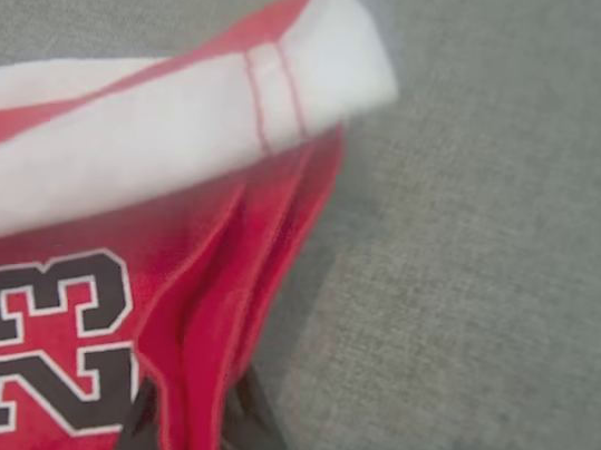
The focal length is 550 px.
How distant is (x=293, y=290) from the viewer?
0.10 meters

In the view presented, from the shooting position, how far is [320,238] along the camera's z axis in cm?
10.9

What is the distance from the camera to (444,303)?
0.10 metres

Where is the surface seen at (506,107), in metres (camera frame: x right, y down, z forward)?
(0.040, -0.023, 0.123)

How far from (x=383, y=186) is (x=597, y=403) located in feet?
0.17

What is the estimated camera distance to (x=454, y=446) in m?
0.09

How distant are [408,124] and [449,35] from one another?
26 millimetres

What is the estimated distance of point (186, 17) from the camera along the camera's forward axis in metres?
0.14

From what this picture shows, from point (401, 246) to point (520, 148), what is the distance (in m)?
0.03

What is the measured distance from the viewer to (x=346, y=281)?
0.10 m

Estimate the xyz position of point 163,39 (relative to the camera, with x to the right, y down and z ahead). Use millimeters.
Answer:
(-34, -46, 139)

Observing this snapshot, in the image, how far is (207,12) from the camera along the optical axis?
0.14m

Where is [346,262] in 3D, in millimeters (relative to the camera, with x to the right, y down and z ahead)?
(8, 7, 106)

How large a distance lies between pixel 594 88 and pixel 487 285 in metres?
0.05

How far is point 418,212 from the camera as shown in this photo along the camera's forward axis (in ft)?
0.36

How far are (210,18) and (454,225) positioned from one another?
7.9 centimetres

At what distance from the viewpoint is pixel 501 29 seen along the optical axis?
0.440ft

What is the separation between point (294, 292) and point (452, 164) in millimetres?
40
